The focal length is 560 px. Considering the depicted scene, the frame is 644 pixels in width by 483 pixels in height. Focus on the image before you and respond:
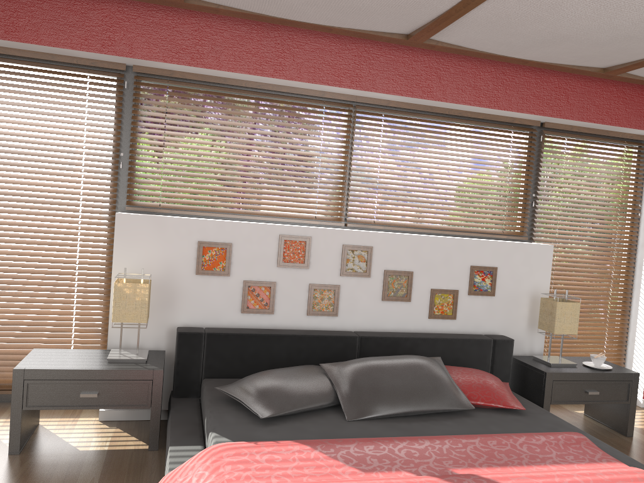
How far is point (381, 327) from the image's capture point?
362 cm

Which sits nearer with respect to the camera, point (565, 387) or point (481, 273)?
point (565, 387)

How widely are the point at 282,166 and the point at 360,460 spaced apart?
2062 mm

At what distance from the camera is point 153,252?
324cm

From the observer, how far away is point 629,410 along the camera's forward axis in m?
3.62

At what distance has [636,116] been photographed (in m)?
4.13

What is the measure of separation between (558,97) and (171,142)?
2.70 metres

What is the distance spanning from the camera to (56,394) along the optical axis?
2748mm

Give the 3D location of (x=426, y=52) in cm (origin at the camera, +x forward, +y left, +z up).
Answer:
(369, -69, 125)

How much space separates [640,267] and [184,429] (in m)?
3.68

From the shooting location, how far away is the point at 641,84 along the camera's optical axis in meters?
3.88

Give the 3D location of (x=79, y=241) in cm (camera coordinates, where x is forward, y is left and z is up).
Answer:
(339, 147, 0)

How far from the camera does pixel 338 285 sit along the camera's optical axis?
352 centimetres

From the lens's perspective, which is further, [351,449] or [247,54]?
[247,54]

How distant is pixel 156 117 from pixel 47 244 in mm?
1016

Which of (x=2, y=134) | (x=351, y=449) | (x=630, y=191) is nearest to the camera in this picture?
(x=351, y=449)

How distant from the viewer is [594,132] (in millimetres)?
4234

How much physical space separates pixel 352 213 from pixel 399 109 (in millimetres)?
801

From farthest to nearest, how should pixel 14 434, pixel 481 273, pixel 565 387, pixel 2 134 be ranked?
pixel 481 273 > pixel 565 387 > pixel 2 134 > pixel 14 434

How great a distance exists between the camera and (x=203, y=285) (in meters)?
3.32

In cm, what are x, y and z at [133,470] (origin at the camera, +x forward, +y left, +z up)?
(265, 90, -109)

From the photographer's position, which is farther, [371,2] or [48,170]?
[48,170]

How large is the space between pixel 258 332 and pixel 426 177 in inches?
64.0
